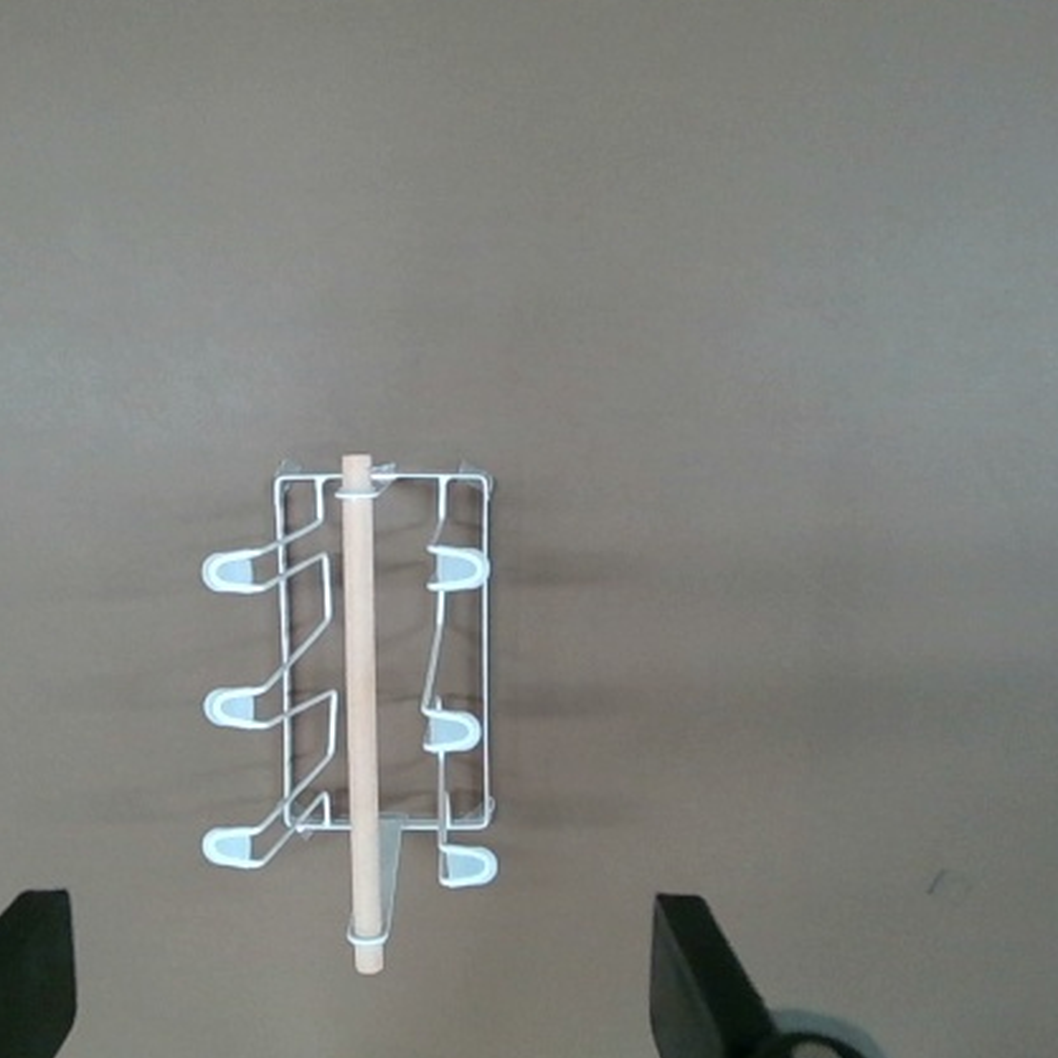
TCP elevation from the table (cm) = 47
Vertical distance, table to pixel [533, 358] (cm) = 0
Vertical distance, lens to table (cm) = 62
